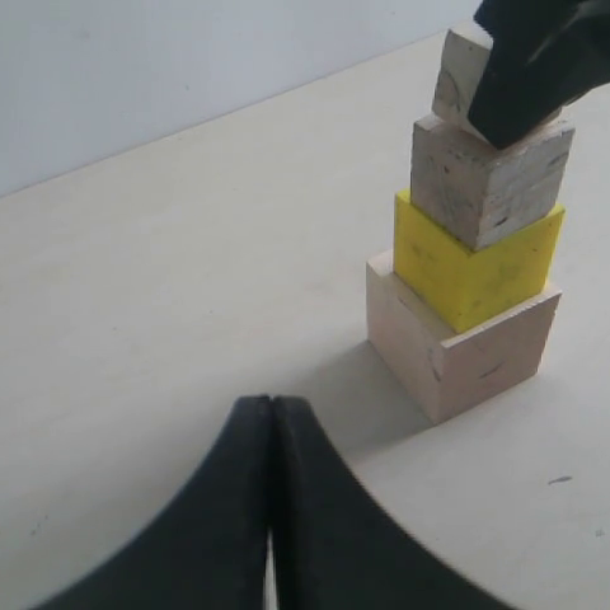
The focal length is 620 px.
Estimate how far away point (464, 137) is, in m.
0.275
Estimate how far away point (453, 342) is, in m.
0.336
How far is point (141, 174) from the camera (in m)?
0.616
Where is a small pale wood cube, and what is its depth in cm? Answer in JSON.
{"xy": [449, 371], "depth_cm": 35.3}
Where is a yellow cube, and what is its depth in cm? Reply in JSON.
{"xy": [467, 285], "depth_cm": 31.2}
